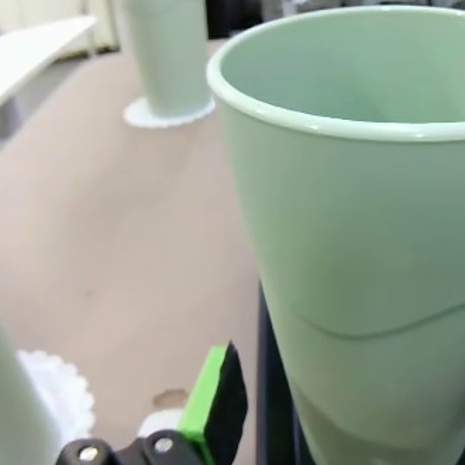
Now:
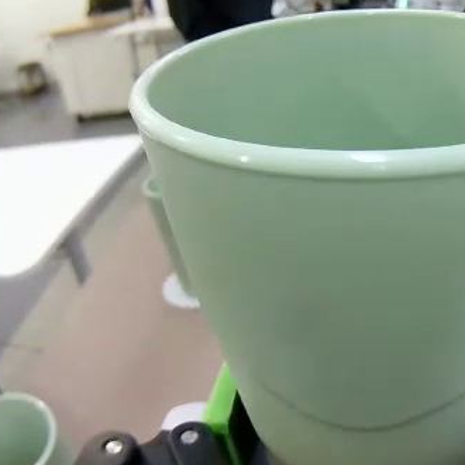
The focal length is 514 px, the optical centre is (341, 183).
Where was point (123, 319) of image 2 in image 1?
[71, 148]
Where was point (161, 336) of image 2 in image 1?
[123, 156]
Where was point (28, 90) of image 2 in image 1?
out of view
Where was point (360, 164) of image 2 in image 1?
moved
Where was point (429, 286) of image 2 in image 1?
moved
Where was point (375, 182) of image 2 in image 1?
moved
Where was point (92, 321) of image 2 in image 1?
[29, 156]
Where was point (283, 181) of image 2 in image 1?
moved
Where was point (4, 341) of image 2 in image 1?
out of view
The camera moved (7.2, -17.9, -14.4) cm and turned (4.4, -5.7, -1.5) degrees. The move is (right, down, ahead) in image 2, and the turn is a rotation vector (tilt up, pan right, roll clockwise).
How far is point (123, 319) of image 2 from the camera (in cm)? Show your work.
Match in image 1: (71, 148)
Lens distortion: too large to triangulate
Depth by eye ≈ 60.7 cm
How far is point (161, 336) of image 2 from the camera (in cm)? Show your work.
Match in image 1: (123, 156)
Lens distortion: too large to triangulate
Depth by eye ≈ 57.7 cm
